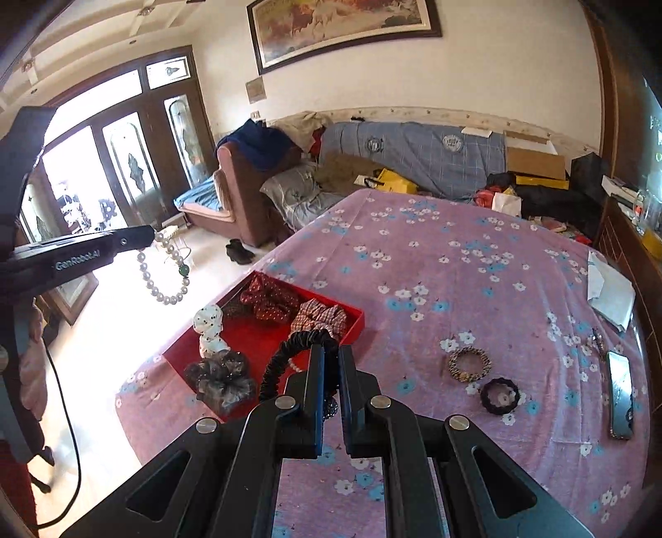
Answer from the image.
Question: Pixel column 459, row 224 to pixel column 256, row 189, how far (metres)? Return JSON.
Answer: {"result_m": 1.62}

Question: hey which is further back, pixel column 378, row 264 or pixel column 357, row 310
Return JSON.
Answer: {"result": "pixel column 378, row 264"}

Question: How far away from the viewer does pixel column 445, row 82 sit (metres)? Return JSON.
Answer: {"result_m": 1.20}

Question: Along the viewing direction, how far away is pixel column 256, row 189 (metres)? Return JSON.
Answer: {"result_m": 1.79}

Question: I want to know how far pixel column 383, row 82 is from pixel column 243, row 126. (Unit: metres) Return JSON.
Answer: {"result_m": 1.14}

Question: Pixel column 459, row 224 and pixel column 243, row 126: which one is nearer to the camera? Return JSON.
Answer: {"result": "pixel column 459, row 224"}

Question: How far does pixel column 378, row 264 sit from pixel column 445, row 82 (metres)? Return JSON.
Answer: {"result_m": 1.72}

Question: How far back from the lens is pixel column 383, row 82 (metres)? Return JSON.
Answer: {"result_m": 1.47}

